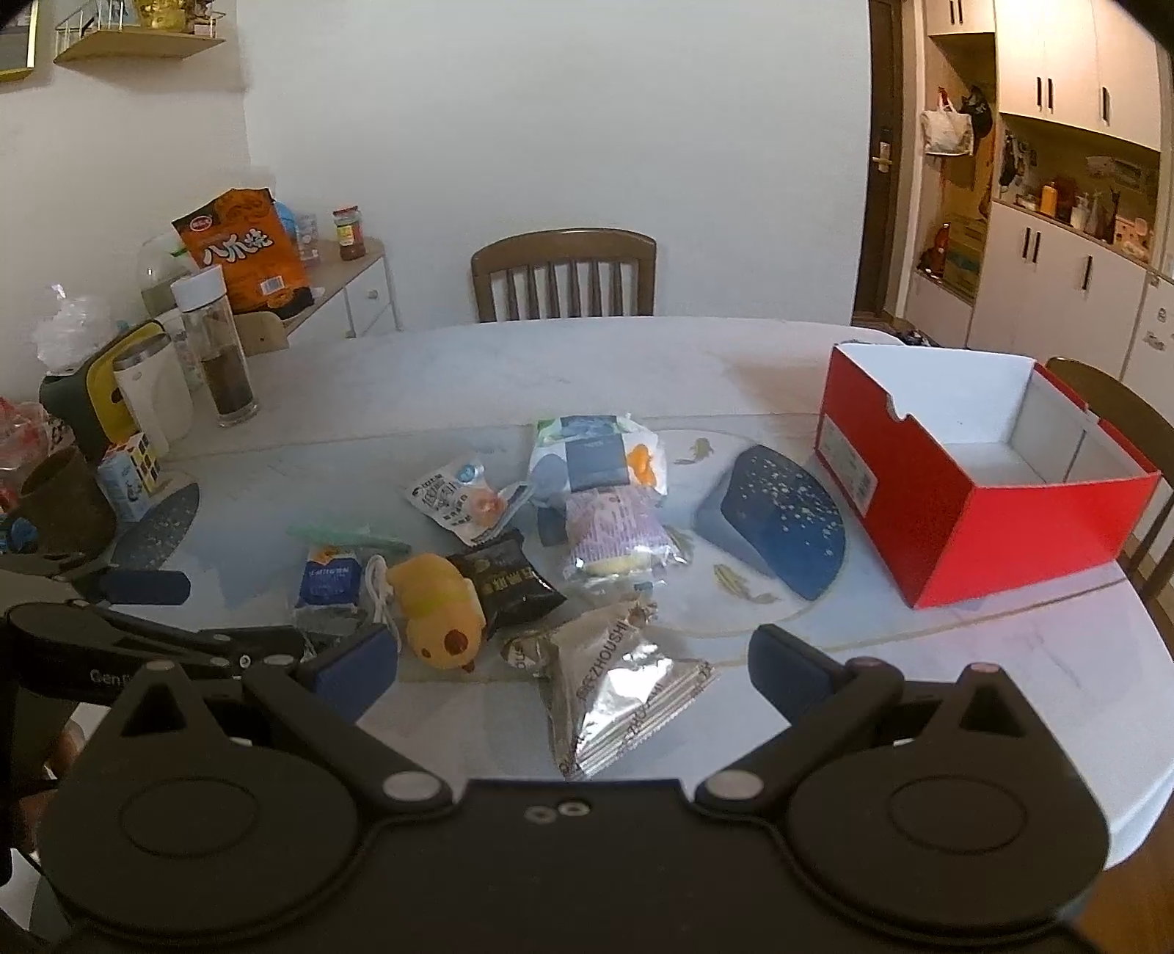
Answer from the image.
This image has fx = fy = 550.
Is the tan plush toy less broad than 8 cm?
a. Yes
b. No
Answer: a.
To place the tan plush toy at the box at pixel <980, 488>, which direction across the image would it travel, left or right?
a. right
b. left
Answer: a.
